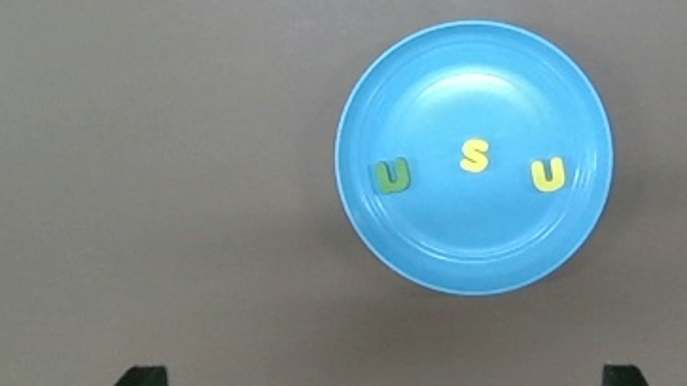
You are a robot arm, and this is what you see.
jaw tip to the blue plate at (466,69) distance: 0.386m.
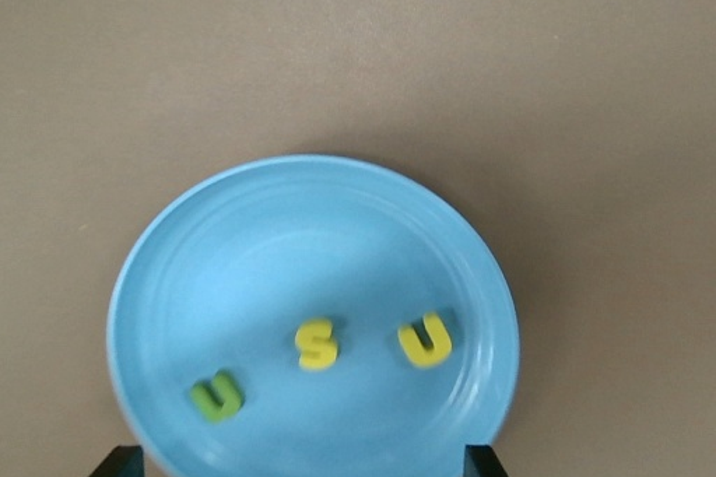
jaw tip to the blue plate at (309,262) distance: 0.120m.
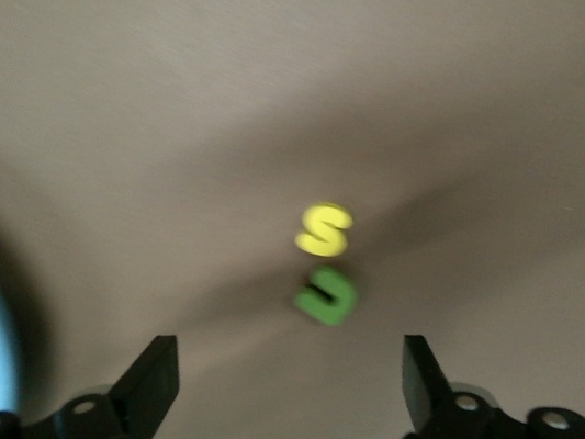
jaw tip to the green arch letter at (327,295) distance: 0.051m.
